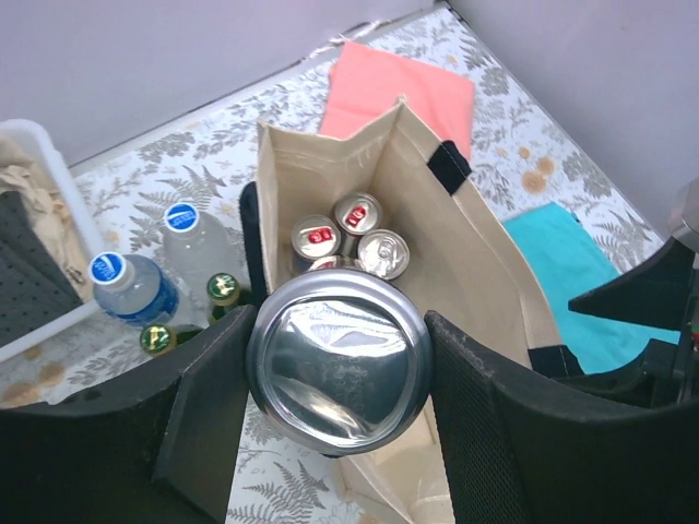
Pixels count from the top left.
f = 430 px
Seen from the camera, the spot at pixel column 328, row 465 lies at a depth of 20 inches.
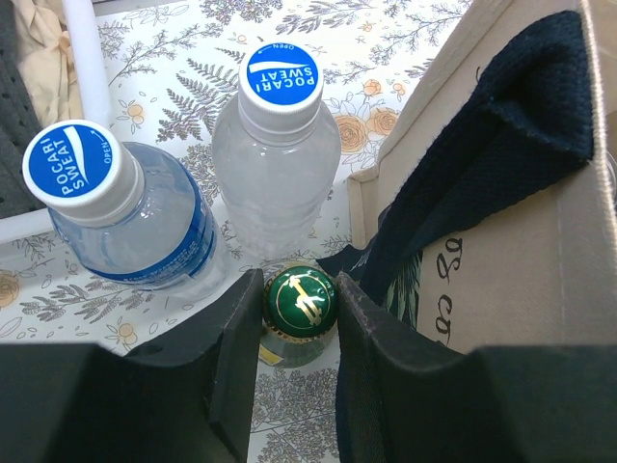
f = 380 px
Seen from the camera, the spot at pixel column 596, row 243 lies at a depth of 3 inches.
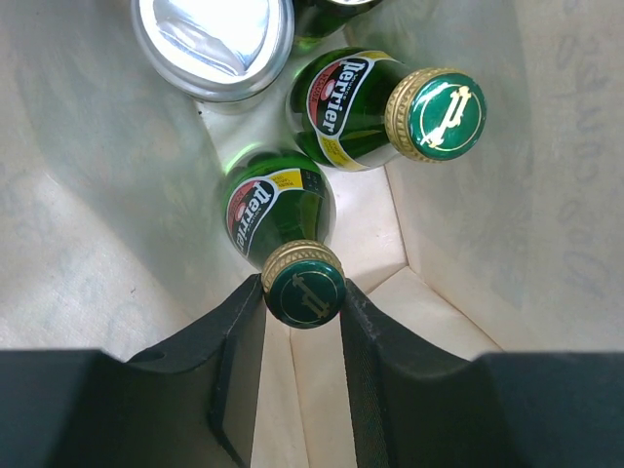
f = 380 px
Seen from the camera, the spot at pixel column 337, row 163 lies at a depth of 8 inches.
